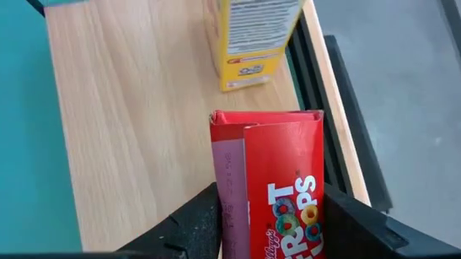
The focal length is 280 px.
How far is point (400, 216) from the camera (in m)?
1.17
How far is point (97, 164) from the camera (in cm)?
22.1
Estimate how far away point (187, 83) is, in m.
0.24
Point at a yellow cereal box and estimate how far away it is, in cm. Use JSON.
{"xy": [249, 24], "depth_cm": 14.2}
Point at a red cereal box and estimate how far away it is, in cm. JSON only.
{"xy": [266, 142], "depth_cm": 8.8}
